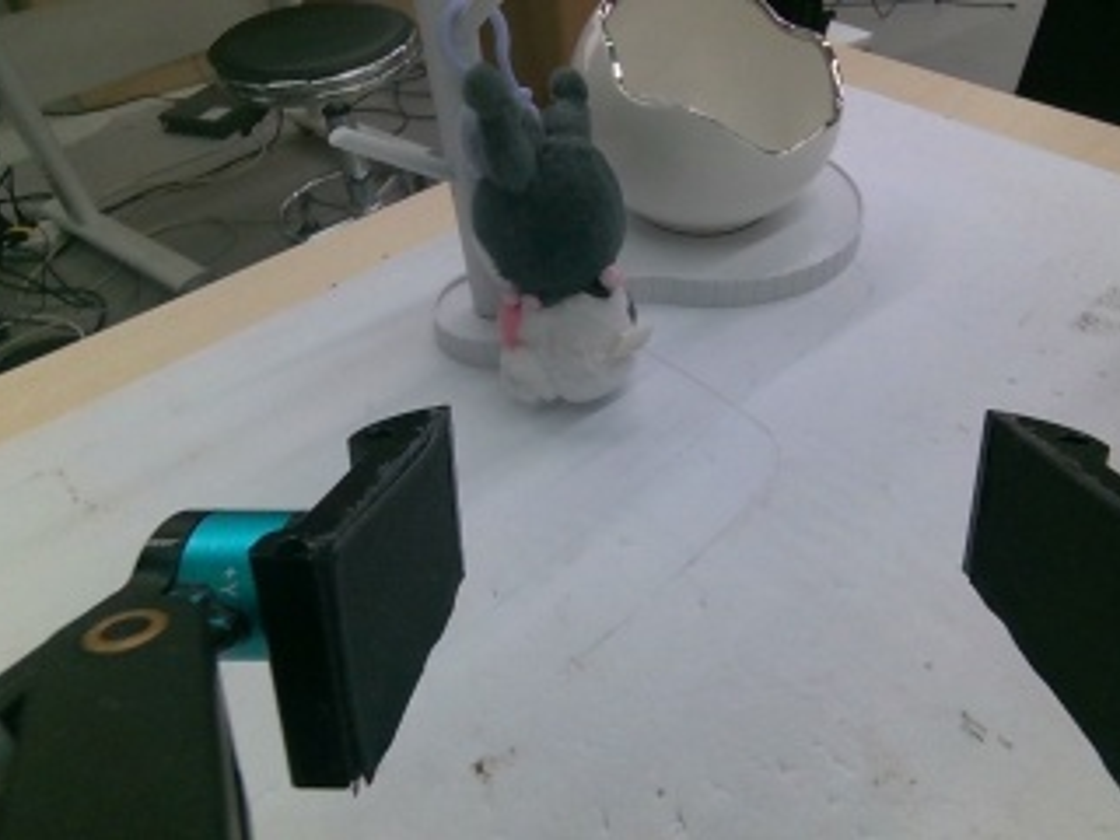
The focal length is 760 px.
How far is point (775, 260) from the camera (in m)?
0.373
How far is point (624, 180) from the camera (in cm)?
35.5
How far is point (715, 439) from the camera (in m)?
0.308
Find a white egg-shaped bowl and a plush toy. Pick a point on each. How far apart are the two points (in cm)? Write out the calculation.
White egg-shaped bowl: pixel (715, 78), depth: about 40.7 cm
Plush toy: pixel (544, 201), depth: about 26.8 cm
Offset in the image plane: about 13.0 cm
Depth offset = 40.7 - 26.8 = 13.9 cm
Straight-line distance = sqrt(offset in the image plane^2 + depth offset^2) = sqrt(13.0^2 + 13.9^2) = 19.0 cm
